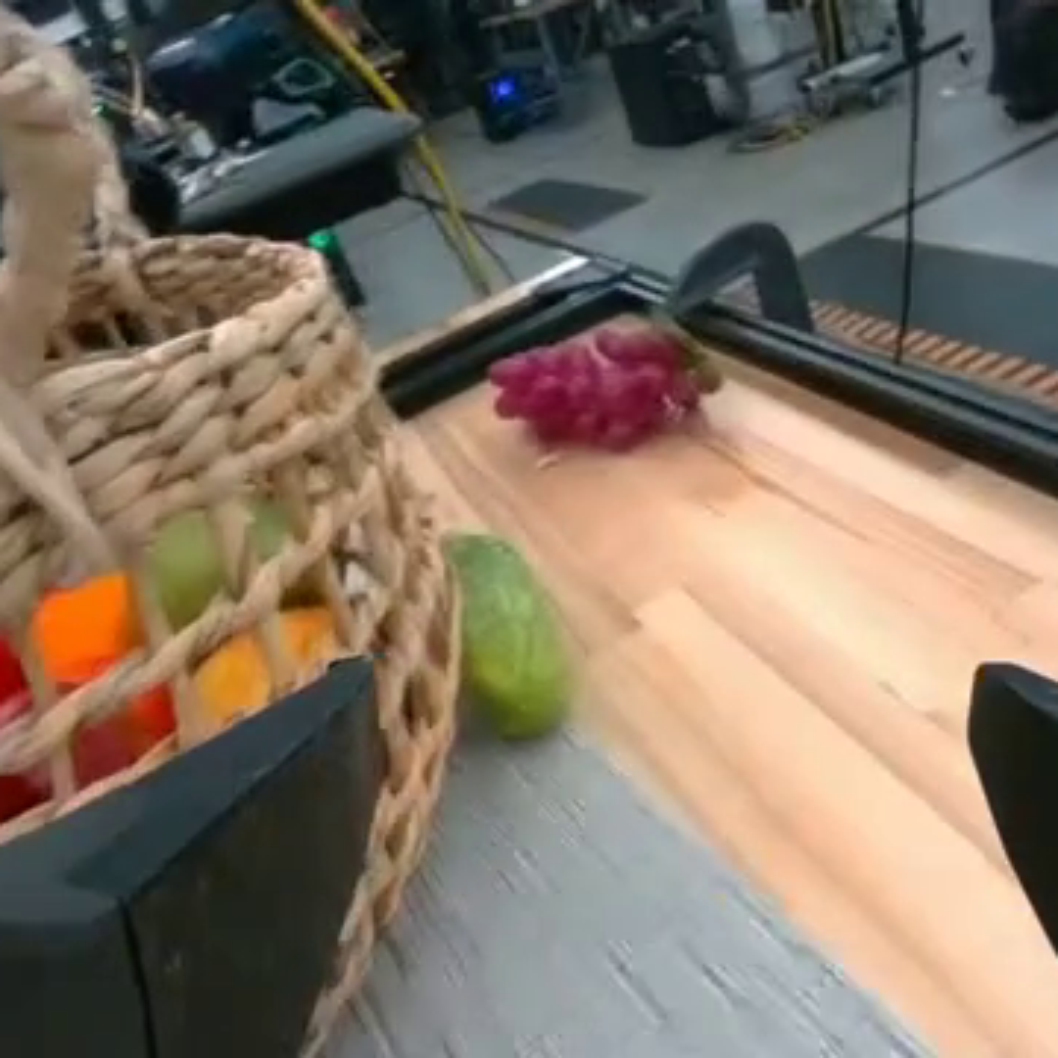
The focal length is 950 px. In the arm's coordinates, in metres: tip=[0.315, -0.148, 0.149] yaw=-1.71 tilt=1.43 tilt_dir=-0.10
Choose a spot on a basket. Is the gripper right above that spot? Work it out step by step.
Basket: at (154, 380)
Spot straight below the gripper: below the image
Error right in the image ≈ -0.095 m
Error up in the image ≈ 0.095 m
Image right, in the arm's axes = (cos(yaw), sin(yaw)) = (cos(-1.71), sin(-1.71)) = (-0.139, -0.990)
Image up, in the arm's axes = (-sin(yaw), cos(yaw)) = (0.990, -0.139)
Move = error right × image right + error up × image up = -0.095 × (-0.139, -0.990) + 0.095 × (0.990, -0.139) = (0.107, 0.081) m
New position = tip + move = (0.315, -0.148) + (0.107, 0.081) = (0.422, -0.067) m
Distance to move = √(0.107² + 0.081²) = 0.134 m
Lined up (within 0.02 m)? 0.134 ≥ 0.02, so no
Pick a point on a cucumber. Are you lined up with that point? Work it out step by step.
Cucumber: at (521, 677)
Spot straight below the gripper: below the image
Error right in the image ≈ -0.081 m
Error up in the image ≈ 0.181 m
Image right, in the arm's axes = (cos(yaw), sin(yaw)) = (cos(-1.71), sin(-1.71)) = (-0.139, -0.990)
Image up, in the arm's axes = (-sin(yaw), cos(yaw)) = (0.990, -0.139)
Move = error right × image right + error up × image up = -0.081 × (-0.139, -0.990) + 0.181 × (0.990, -0.139) = (0.190, 0.055) m
New position = tip + move = (0.315, -0.148) + (0.190, 0.055) = (0.505, -0.093) m
Distance to move = √(0.190² + 0.055²) = 0.198 m
Lined up (within 0.02 m)? 0.198 ≥ 0.02, so no
